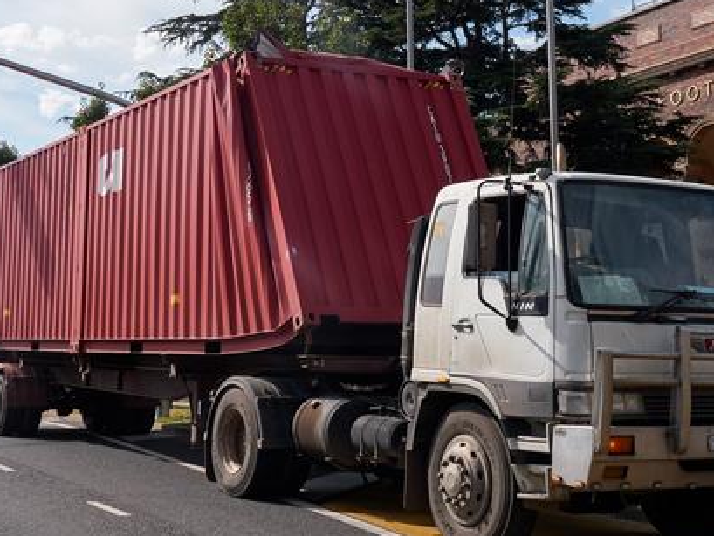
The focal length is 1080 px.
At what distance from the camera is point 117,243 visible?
496 inches

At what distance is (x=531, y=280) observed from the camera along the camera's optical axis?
678 centimetres

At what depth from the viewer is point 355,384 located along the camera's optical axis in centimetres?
968

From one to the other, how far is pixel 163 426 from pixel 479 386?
12.6 m

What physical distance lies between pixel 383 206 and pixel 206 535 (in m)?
3.50

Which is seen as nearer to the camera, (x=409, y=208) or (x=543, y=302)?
(x=543, y=302)

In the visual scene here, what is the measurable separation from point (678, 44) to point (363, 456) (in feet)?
58.8

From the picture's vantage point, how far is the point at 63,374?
50.9 ft

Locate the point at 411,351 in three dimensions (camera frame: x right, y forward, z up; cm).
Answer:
(41, 810, -63)

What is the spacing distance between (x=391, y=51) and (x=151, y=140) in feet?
36.5

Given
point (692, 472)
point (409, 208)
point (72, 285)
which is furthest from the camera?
point (72, 285)

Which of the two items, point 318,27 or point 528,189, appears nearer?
point 528,189

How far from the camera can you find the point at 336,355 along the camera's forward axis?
30.7 ft

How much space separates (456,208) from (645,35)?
18.5 meters

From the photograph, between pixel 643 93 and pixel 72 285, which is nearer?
pixel 72 285

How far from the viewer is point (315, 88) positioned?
10.1 meters

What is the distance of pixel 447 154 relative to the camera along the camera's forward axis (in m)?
10.4

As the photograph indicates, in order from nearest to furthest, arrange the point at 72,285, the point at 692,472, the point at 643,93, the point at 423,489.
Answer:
the point at 692,472
the point at 423,489
the point at 72,285
the point at 643,93

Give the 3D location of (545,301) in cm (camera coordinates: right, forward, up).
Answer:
(116, 662, -20)

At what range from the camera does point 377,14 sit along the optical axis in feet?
73.1

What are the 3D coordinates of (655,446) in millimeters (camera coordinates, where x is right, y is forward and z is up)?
(1735, 6295, -1034)

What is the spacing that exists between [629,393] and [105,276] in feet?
26.3

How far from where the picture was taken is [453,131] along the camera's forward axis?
1055cm
